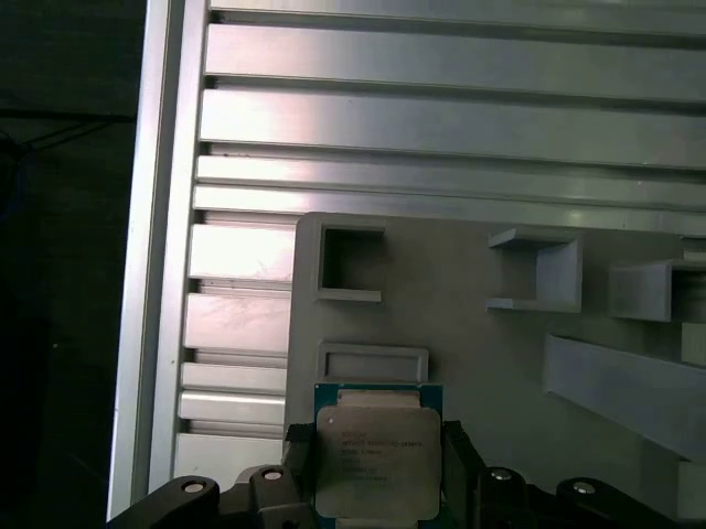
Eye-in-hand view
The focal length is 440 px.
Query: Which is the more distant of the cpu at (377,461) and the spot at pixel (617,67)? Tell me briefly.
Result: That's the spot at pixel (617,67).
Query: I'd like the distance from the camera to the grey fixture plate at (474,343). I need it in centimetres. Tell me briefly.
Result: 24.0cm.
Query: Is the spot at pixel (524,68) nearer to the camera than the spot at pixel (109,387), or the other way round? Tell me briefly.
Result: It looks like the spot at pixel (524,68) is nearer.
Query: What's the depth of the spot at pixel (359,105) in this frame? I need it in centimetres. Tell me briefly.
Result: 25.4cm.
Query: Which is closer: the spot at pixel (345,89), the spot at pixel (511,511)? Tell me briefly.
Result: The spot at pixel (511,511) is closest.
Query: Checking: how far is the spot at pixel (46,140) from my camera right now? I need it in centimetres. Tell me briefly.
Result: 103.2cm or so.
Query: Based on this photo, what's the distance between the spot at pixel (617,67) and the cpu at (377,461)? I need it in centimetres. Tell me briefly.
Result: It comes to 25.8cm.
